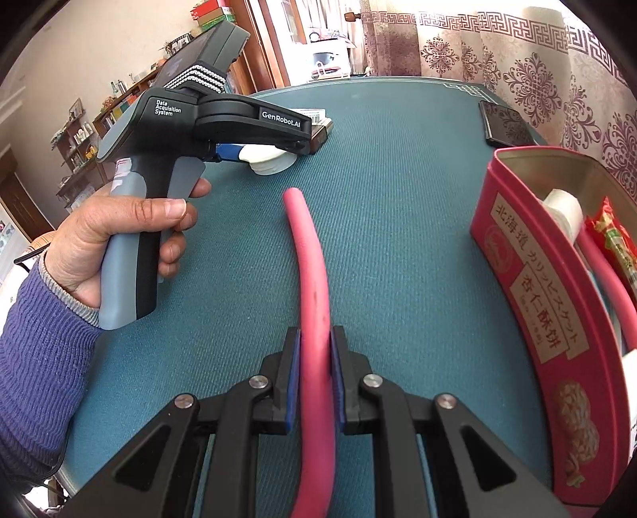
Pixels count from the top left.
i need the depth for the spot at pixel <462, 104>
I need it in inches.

10.4 inches

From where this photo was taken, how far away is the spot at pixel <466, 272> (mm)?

128 millimetres

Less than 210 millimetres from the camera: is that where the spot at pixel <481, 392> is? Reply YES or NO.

YES

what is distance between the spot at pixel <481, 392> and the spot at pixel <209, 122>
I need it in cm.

19.8 centimetres

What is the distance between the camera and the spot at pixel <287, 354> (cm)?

9.5 centimetres

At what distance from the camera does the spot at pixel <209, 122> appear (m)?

0.104 metres

